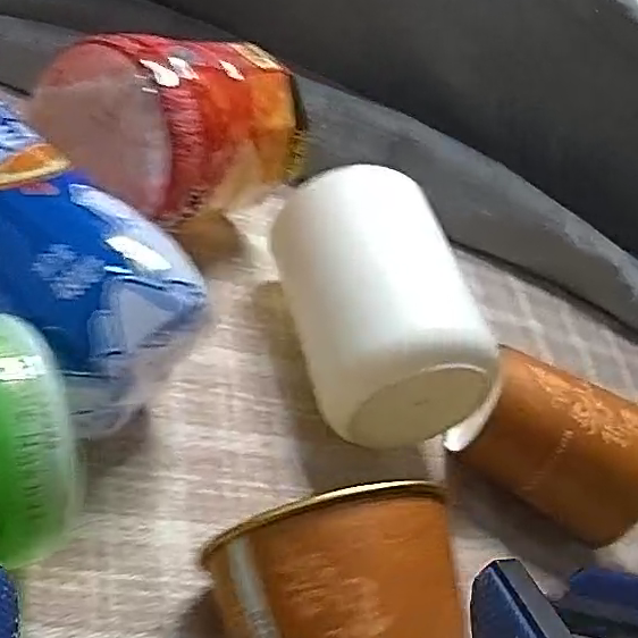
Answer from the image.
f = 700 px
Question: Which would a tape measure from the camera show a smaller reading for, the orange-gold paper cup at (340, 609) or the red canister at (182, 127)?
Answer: The orange-gold paper cup

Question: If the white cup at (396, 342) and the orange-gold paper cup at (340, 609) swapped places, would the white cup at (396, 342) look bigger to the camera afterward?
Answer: Yes

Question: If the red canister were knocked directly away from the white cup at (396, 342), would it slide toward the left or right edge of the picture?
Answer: Left

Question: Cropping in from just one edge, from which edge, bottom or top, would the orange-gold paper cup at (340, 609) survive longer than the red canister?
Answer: Top

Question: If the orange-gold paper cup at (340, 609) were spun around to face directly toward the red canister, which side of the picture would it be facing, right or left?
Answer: Left

